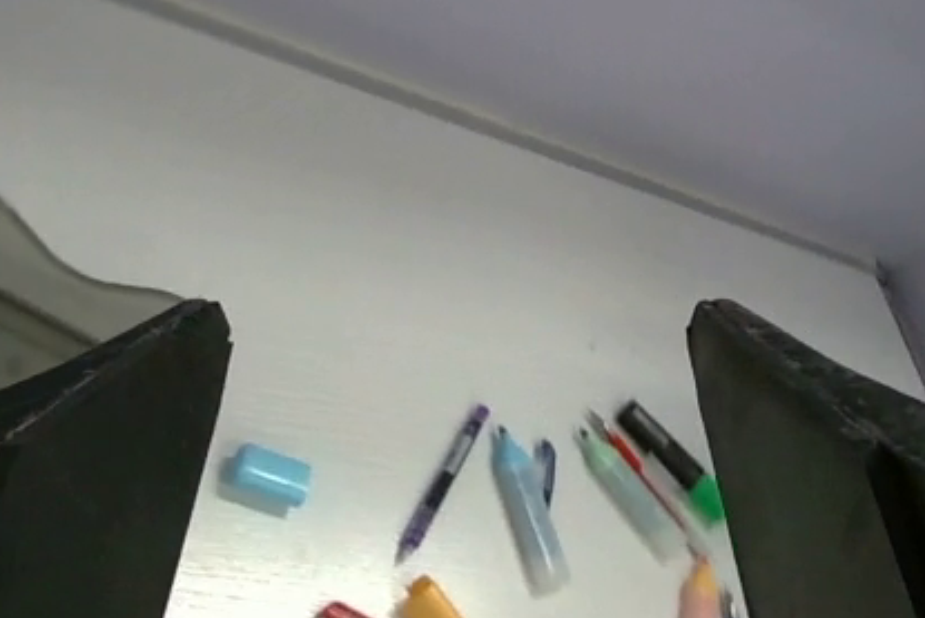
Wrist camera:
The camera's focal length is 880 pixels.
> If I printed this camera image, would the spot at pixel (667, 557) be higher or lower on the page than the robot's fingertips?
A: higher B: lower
B: lower
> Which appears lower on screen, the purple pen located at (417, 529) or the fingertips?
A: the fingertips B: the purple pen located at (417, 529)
B: the purple pen located at (417, 529)
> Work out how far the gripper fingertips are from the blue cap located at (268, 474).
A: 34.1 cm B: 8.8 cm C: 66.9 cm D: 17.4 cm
A: 34.1 cm
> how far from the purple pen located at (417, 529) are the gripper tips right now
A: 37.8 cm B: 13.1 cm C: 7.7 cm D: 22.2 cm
A: 37.8 cm
